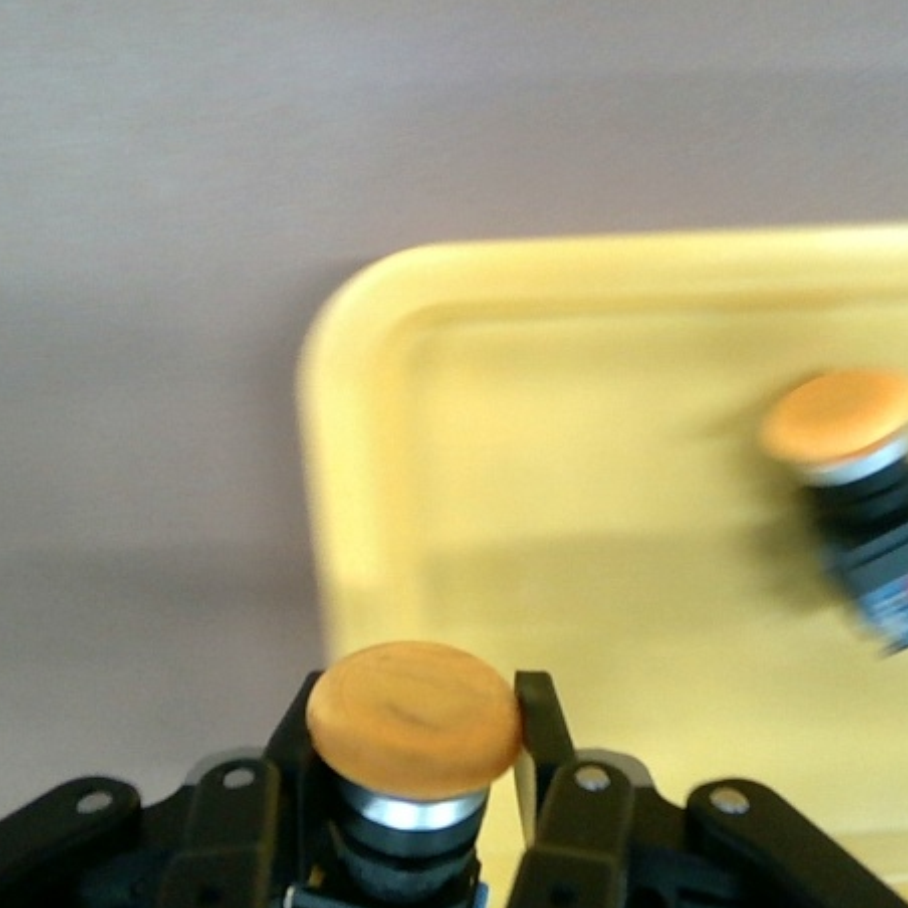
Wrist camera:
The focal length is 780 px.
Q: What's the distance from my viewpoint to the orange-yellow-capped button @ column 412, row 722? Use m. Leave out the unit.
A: 0.133
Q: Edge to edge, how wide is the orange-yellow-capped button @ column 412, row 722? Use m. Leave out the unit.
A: 0.037
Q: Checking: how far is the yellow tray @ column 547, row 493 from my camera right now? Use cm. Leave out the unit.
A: 23.7
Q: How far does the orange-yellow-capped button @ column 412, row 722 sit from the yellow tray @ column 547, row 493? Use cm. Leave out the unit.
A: 11.3
